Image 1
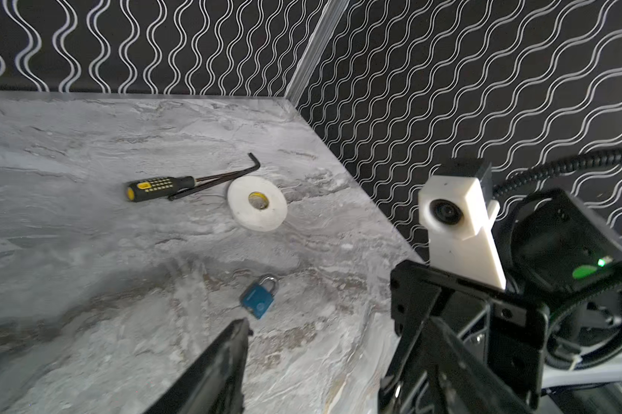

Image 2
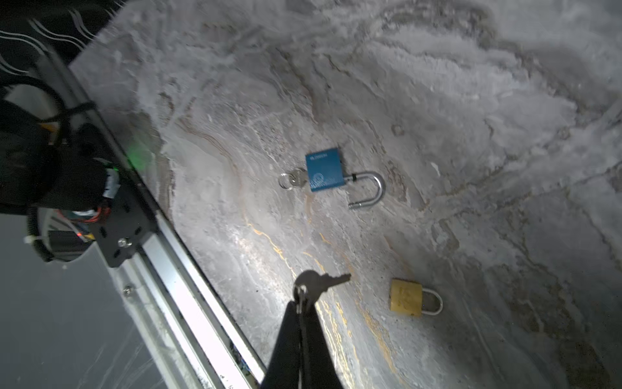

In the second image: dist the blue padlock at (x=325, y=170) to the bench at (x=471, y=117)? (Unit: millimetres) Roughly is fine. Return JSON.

{"value_mm": 151}

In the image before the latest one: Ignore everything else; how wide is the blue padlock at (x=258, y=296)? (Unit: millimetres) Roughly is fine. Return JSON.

{"value_mm": 43}

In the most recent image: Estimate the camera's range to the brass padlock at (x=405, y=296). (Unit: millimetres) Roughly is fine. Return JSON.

{"value_mm": 184}

